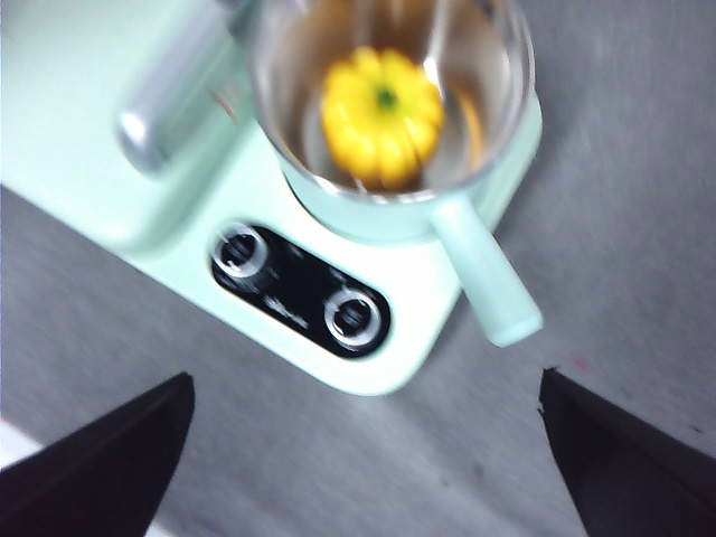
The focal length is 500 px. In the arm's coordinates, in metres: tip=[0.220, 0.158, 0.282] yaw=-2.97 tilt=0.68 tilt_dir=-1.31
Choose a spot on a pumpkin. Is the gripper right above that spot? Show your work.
Pumpkin: pixel (380, 115)
Spot straight below the gripper: (391, 414)
Offset right in the picture ≈ -0.004 m
Offset up in the picture ≈ 0.172 m
Picture right, in the arm's axes = (cos(yaw), sin(yaw)) = (cos(-2.97), sin(-2.97)) = (-0.985, -0.171)
Picture up, in the arm's axes = (-sin(yaw), cos(yaw)) = (0.171, -0.985)
Move = offset right * picture right + offset up * picture up = -0.004 * (-0.985, -0.171) + 0.172 * (0.171, -0.985) = (0.033, -0.169) m
Target = tip + move = (0.220, 0.158) + (0.033, -0.169) = (0.253, -0.011) m
Length of the move = sqrt(0.033^2 + (-0.169)^2) = 0.172 m
Lined up (within 0.02 m)? 0.172 >= 0.02, so no
